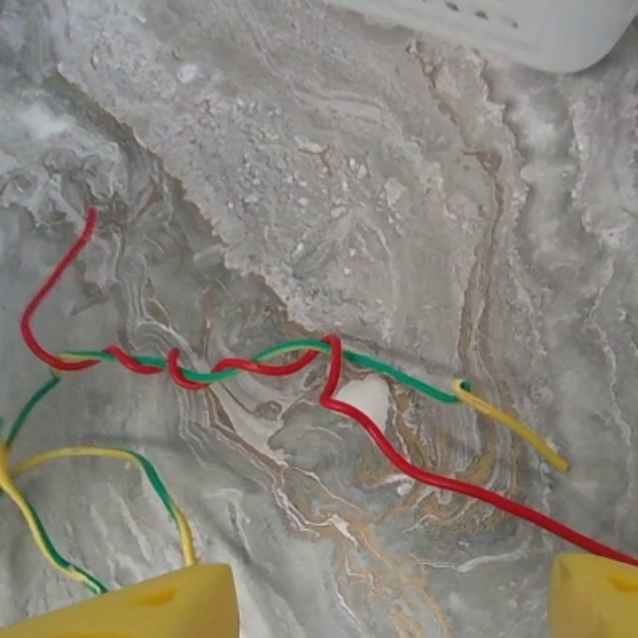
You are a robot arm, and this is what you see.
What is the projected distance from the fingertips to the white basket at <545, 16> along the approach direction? about 12 cm
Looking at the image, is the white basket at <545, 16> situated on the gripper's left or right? right
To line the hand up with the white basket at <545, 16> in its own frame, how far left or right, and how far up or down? right: 4 cm and up: 8 cm
